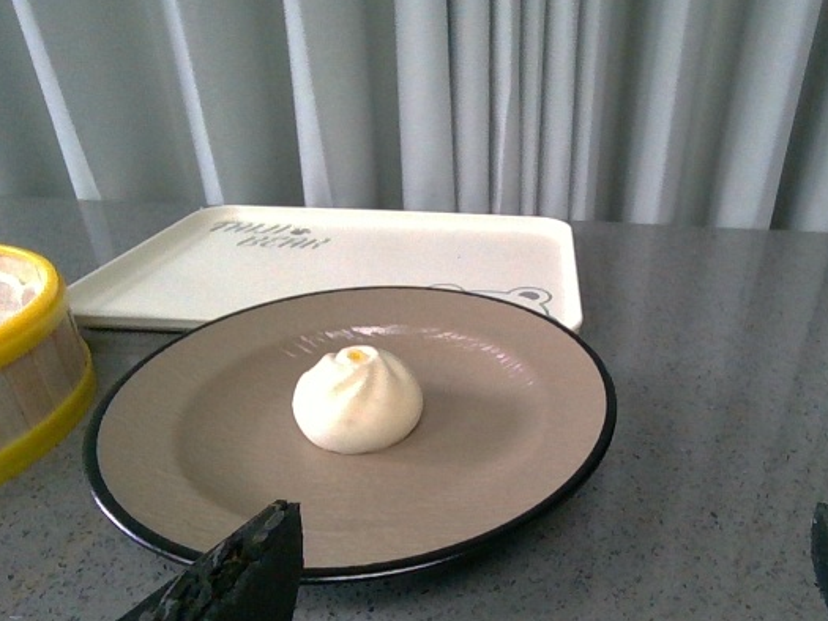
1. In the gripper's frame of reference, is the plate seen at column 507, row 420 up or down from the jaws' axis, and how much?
97 millimeters down
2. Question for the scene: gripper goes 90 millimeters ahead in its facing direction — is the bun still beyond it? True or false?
true
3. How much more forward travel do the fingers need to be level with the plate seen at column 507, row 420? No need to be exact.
~175 millimeters
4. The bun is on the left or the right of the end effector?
left
